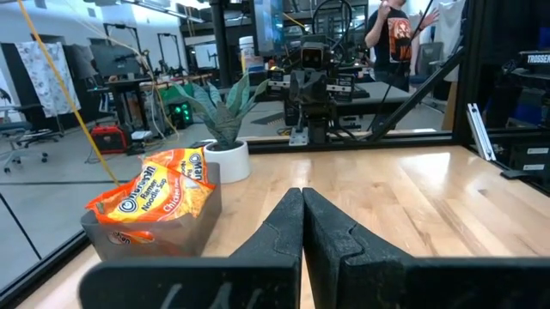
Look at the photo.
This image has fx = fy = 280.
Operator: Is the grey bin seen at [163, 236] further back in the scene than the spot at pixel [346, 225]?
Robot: yes
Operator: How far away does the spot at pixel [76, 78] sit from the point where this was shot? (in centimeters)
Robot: The depth is 452.2 centimeters.
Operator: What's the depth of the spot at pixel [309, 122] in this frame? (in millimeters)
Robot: Roughly 757 millimeters from the viewpoint.
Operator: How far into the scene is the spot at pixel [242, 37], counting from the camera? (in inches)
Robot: It's 52.3 inches away.
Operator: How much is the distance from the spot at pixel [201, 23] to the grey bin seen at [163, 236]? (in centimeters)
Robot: The distance is about 549.5 centimeters.
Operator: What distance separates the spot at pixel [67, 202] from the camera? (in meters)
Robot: Close to 2.622 meters.
